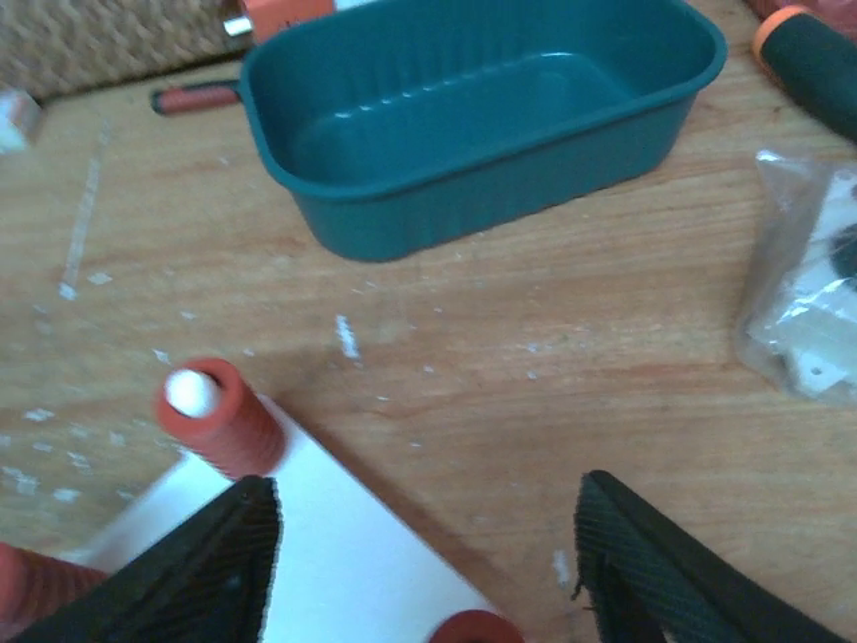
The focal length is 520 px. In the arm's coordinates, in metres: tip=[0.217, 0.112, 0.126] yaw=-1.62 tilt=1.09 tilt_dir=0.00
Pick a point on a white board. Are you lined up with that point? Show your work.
White board: pixel (336, 524)
Spot straight below the gripper: (457, 586)
Offset right in the picture ≈ -0.045 m
Offset up in the picture ≈ 0.021 m
Picture right, in the arm's axes = (cos(yaw), sin(yaw)) = (cos(-1.62), sin(-1.62)) = (-0.049, -0.999)
Picture up, in the arm's axes = (-sin(yaw), cos(yaw)) = (0.999, -0.049)
Move = offset right × picture right + offset up × picture up = -0.045 × (-0.049, -0.999) + 0.021 × (0.999, -0.049) = (0.023, 0.044) m
Target = tip + move = (0.217, 0.112) + (0.023, 0.044) = (0.240, 0.156) m
Length of the move = √(0.023² + 0.044²) = 0.050 m
Lined up (within 0.02 m)? 0.050 ≥ 0.02, so no
